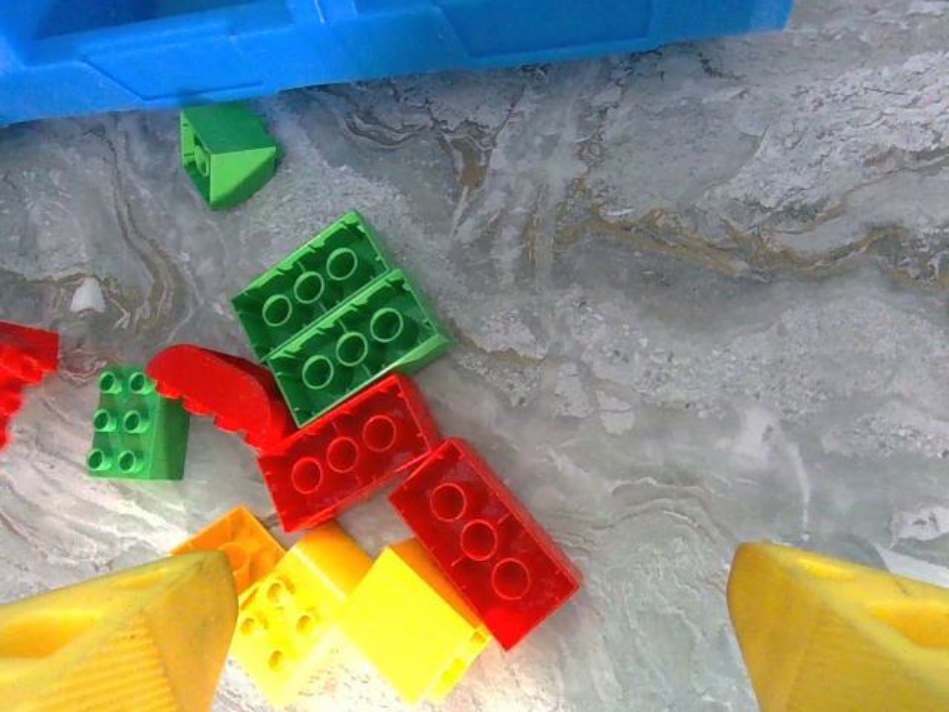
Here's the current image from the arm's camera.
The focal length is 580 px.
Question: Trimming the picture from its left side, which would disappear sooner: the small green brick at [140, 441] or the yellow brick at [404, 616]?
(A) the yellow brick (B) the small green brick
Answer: B

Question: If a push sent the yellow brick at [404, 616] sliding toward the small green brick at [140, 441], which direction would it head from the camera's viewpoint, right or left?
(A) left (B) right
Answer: A

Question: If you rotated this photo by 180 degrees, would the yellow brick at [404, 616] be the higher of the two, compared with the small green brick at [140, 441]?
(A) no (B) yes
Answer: B

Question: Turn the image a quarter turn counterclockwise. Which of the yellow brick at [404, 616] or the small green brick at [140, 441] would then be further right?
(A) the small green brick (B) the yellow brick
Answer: B

